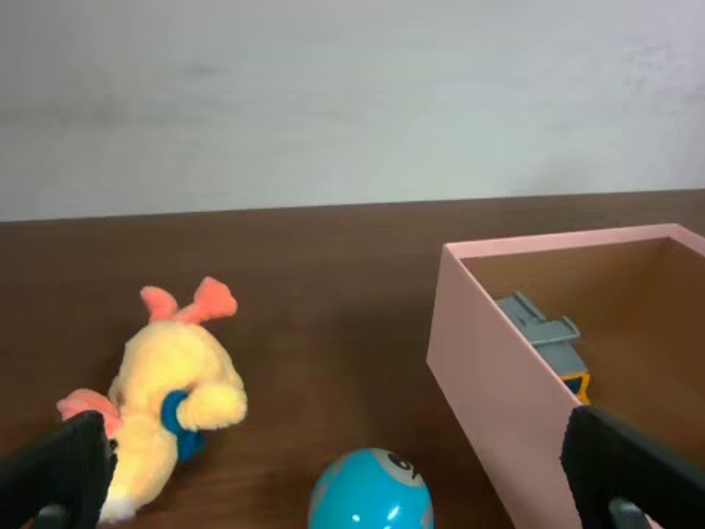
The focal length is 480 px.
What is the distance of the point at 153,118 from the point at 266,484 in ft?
1.458

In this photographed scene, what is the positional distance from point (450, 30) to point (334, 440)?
19.08 inches

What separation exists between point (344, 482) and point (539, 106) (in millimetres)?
571

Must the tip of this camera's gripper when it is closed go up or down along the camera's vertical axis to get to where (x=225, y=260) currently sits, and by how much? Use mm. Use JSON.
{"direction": "up", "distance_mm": 38}

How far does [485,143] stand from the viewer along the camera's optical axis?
638 millimetres

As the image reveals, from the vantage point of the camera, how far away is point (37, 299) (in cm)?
43.2

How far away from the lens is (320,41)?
1.785 ft

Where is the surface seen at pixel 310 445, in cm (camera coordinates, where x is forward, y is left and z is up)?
(29.9, 2.7, -11.4)

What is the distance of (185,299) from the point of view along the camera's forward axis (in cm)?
43.8

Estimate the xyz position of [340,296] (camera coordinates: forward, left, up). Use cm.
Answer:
(44.9, 1.2, -3.0)

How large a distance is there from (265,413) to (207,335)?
0.221 ft

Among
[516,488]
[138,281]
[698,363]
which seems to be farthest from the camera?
[138,281]

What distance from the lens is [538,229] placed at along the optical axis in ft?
1.931

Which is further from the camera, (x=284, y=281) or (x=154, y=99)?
(x=154, y=99)

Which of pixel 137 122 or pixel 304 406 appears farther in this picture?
pixel 137 122

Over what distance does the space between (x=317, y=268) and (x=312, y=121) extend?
0.202 meters

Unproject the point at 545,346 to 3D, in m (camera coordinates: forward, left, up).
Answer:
(0.288, -0.116, -0.049)

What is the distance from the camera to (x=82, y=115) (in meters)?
0.534

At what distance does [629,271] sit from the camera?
1.207 ft

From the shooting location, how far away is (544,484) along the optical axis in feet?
0.753

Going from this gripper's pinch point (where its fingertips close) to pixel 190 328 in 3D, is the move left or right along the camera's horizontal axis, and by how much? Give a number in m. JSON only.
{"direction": "left", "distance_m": 0.099}

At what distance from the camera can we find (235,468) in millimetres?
282

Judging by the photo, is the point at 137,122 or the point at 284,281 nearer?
the point at 284,281

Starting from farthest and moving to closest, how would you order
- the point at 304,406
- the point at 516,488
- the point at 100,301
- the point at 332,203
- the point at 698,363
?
1. the point at 332,203
2. the point at 100,301
3. the point at 698,363
4. the point at 304,406
5. the point at 516,488

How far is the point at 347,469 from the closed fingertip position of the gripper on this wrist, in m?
0.140

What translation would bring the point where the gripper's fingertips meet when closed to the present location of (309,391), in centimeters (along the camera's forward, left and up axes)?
(24.5, 2.8, -5.7)

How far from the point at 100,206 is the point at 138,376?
0.396 m
